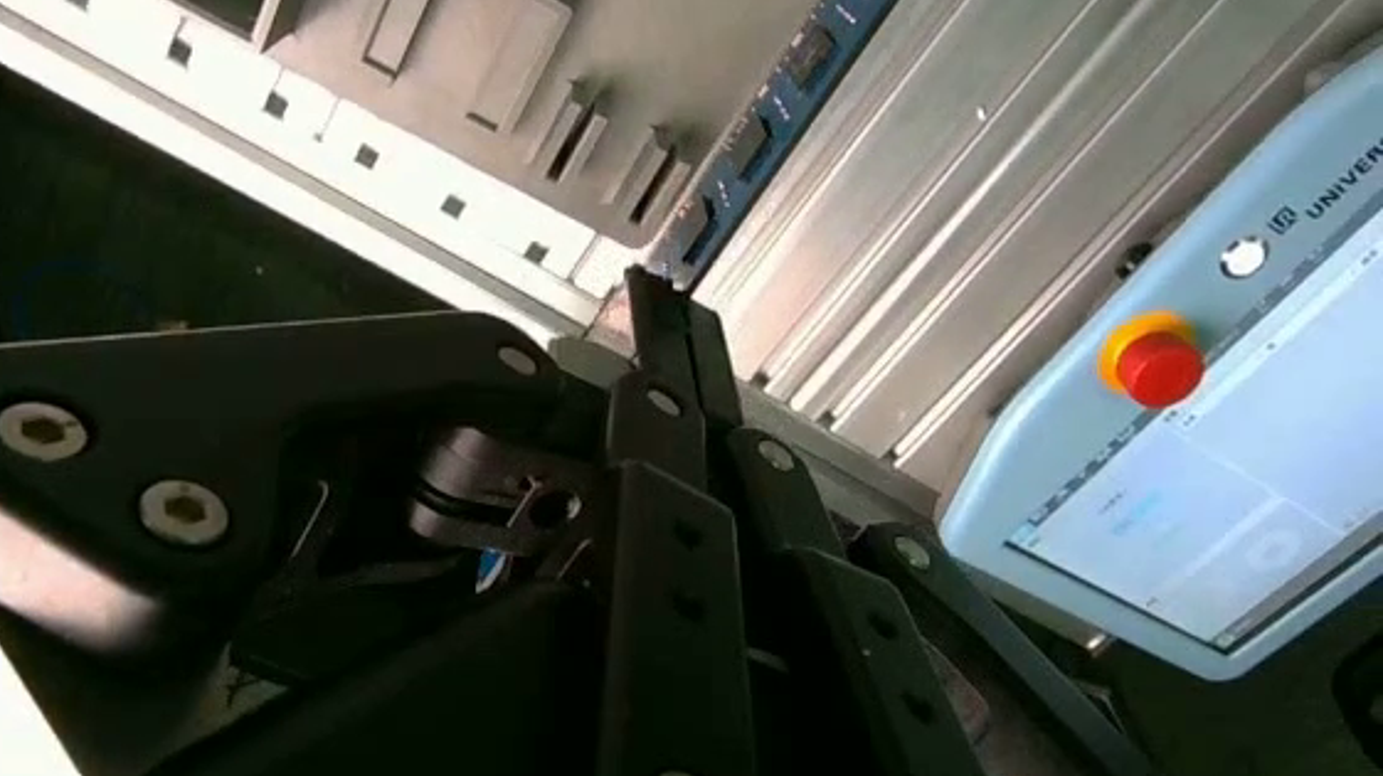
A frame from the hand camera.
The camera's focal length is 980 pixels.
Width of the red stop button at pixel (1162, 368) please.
around 0.028 meters
